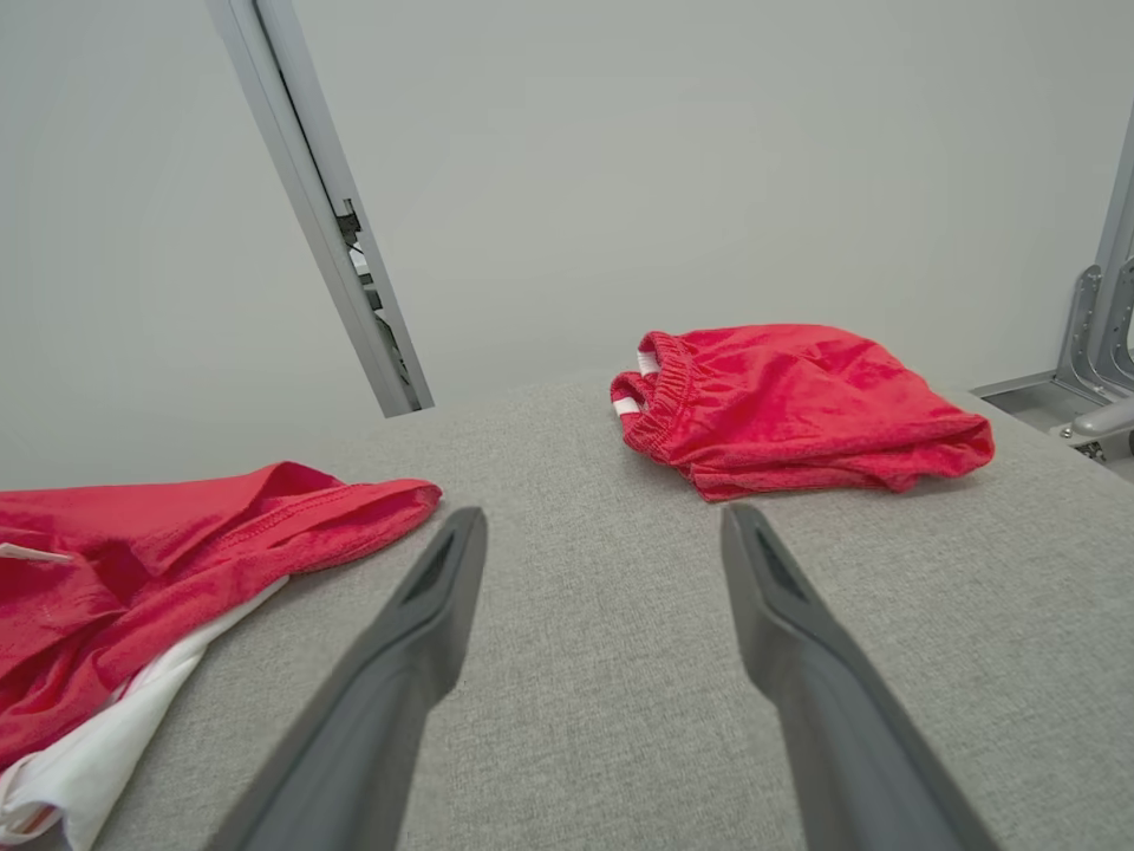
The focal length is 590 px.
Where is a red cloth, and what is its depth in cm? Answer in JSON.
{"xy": [777, 405], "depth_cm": 30.5}
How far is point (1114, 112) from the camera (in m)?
0.751
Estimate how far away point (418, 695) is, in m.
0.076
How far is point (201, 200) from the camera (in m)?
0.605
